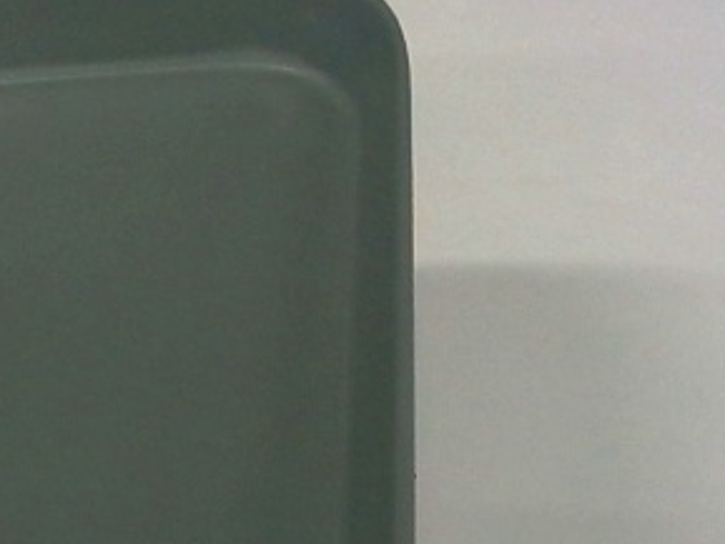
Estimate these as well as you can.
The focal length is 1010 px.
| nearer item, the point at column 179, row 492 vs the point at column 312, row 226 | The point at column 179, row 492 |
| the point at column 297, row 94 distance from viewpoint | 16.5 centimetres |
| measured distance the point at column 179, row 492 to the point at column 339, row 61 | 8.2 centimetres |
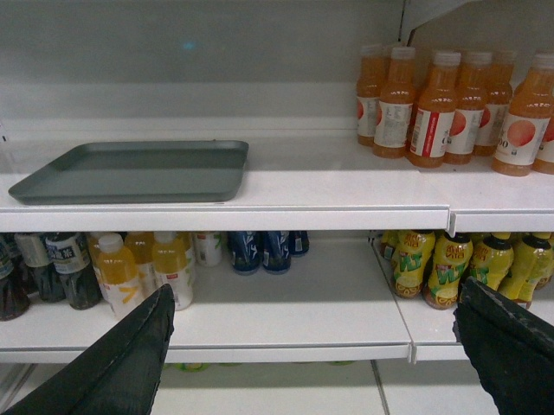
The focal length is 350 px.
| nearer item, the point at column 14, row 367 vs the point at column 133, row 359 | The point at column 133, row 359 |
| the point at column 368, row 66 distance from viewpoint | 67.8 centimetres |
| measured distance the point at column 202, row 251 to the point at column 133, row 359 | 76.8 centimetres |
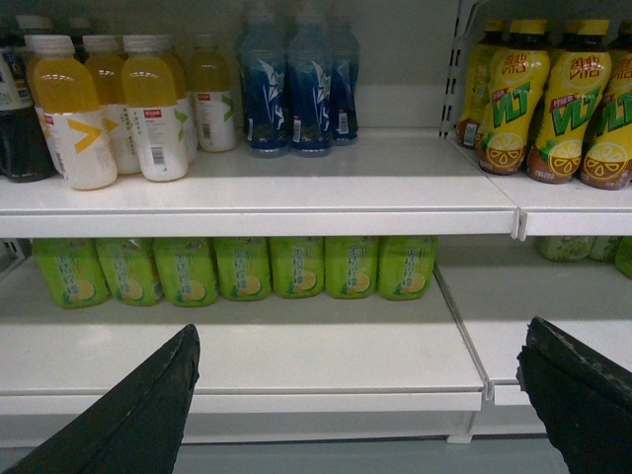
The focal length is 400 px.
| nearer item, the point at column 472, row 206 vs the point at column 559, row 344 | The point at column 559, row 344 |
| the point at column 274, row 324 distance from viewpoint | 68.7 centimetres |
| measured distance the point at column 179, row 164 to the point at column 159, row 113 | 7.3 centimetres |
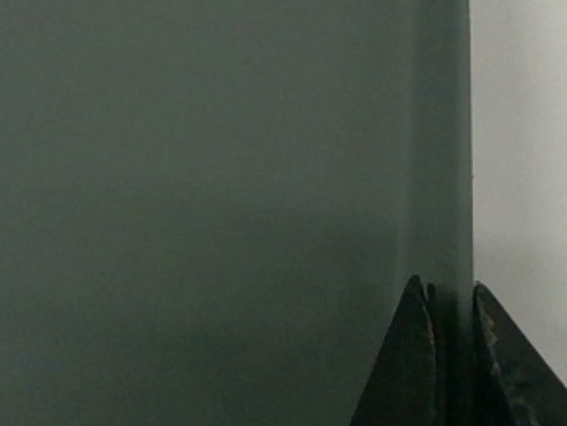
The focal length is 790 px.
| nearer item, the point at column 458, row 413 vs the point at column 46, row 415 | The point at column 458, row 413 |
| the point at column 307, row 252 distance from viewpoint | 11.4 centimetres |
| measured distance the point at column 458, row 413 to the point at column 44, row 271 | 6.4 centimetres |
